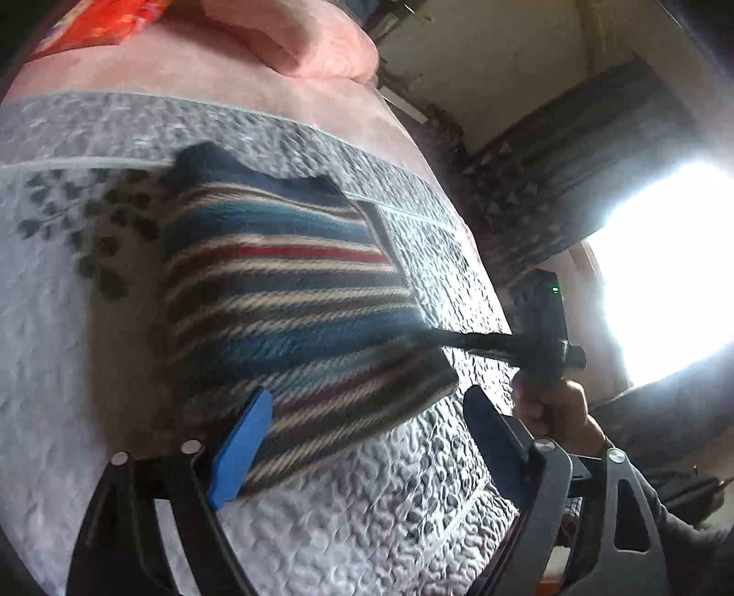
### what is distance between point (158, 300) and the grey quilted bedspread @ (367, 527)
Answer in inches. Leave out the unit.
10

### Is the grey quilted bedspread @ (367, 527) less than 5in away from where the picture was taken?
no

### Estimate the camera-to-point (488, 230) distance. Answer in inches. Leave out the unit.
85

